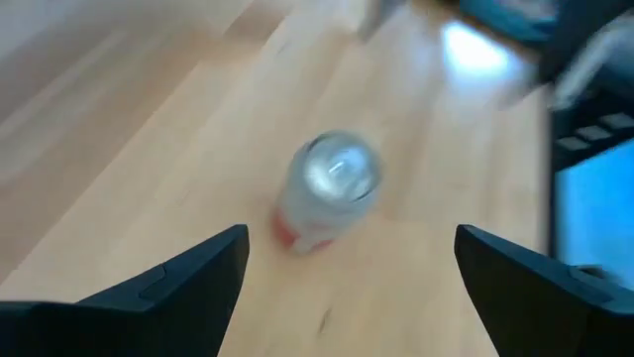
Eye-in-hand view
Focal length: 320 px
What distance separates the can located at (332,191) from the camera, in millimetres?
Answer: The depth is 217 mm.
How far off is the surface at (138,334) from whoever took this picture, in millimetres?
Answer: Approximately 54 mm.
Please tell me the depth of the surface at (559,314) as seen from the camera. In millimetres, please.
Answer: Around 64 mm.
